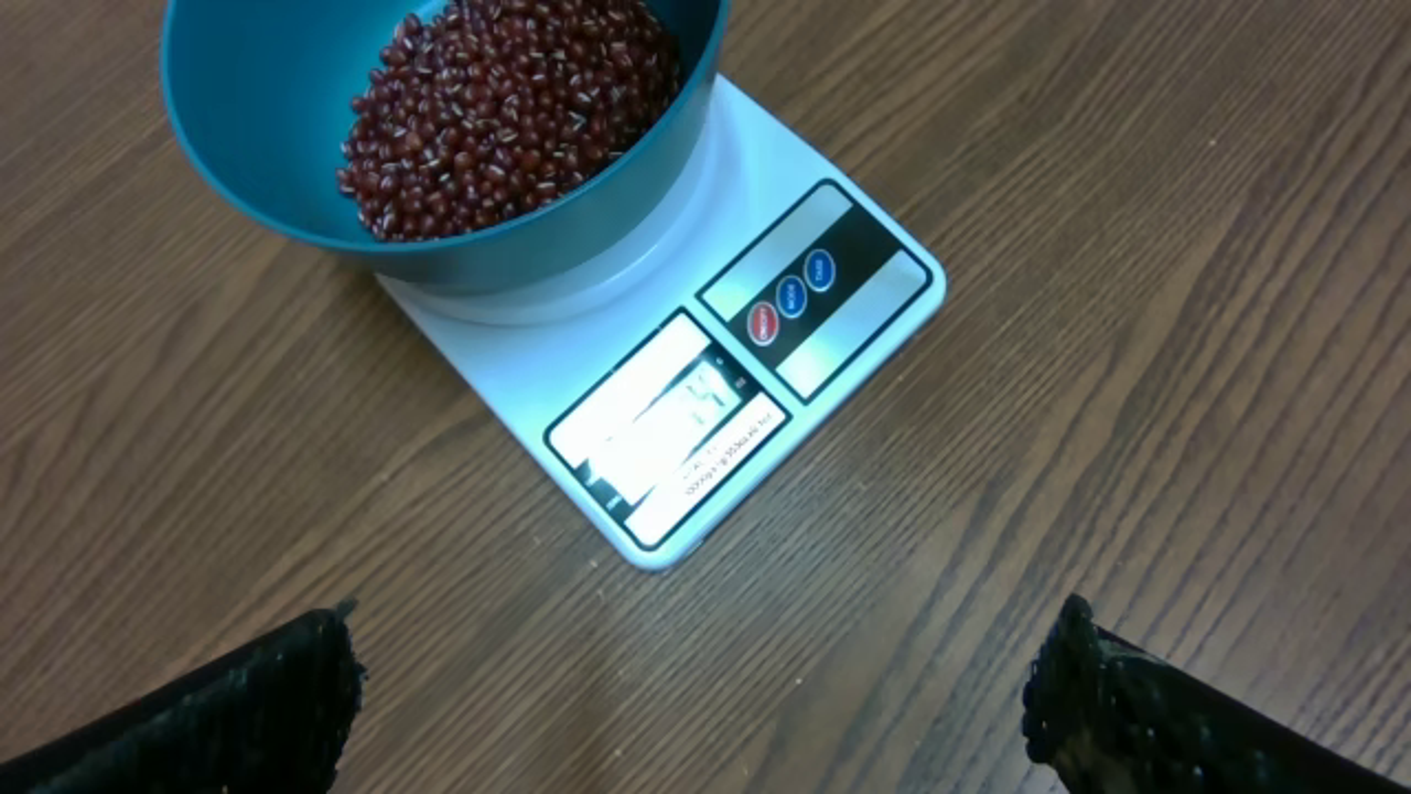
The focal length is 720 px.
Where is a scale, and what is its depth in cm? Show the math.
Position in the image: (664, 365)
Opposite edges: (514, 435), (824, 156)
Size in pixels = sqrt((824 - 514)**2 + (435 - 156)**2) = 417 px
Physical size ~ 15.2 cm
Distance from the camera = focal length * physical size / size in pixels = 720 * 15.2 / 417 = 26.2 cm
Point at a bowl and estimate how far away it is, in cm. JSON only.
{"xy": [267, 58], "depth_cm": 23.3}
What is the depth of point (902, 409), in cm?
25.8
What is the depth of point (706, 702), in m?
0.23
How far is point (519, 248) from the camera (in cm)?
19.0
